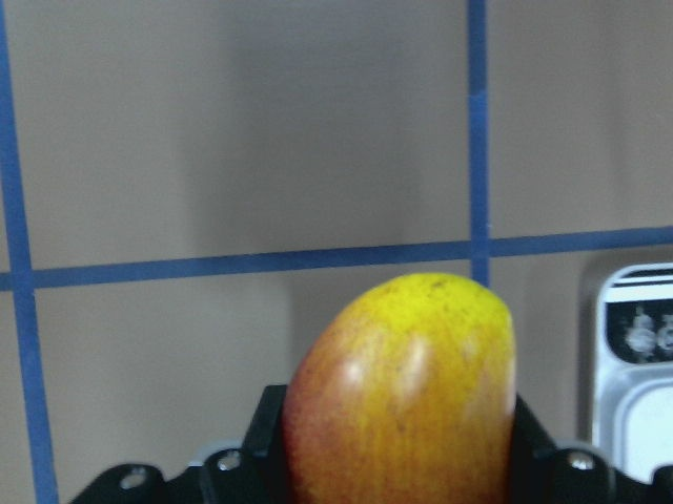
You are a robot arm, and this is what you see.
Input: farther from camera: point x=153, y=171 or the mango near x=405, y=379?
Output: Point x=153, y=171.
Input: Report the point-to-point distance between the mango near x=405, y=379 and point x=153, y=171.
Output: 19.4cm.
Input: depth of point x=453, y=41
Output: 26.0cm.
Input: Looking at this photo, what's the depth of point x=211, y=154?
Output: 25.9cm.
